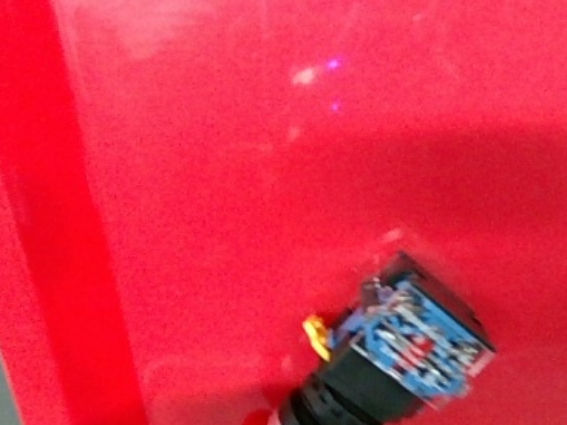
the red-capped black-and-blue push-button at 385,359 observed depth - 0.156 m.
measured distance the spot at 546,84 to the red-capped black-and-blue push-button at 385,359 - 0.088 m.
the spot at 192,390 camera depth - 0.199 m.
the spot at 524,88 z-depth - 0.163 m.
